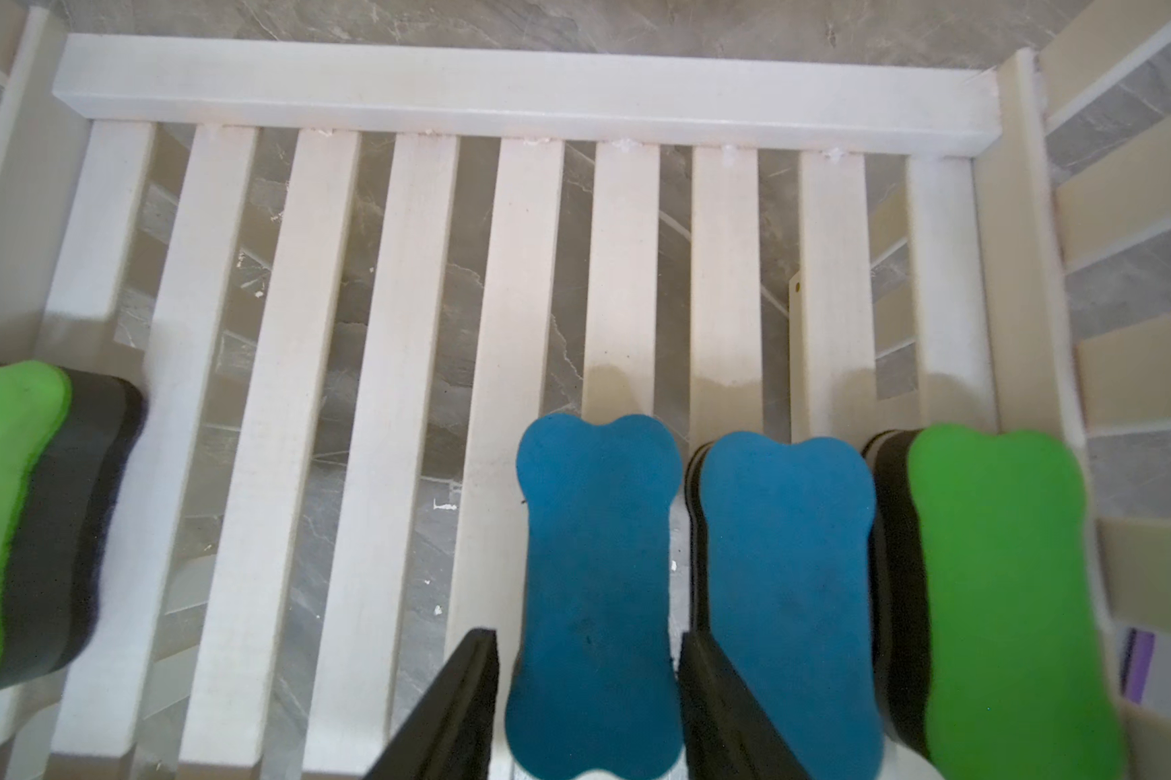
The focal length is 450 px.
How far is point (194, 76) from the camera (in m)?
0.139
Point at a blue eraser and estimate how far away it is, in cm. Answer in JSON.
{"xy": [594, 549], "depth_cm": 9.7}
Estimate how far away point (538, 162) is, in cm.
14.0
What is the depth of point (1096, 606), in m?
0.100
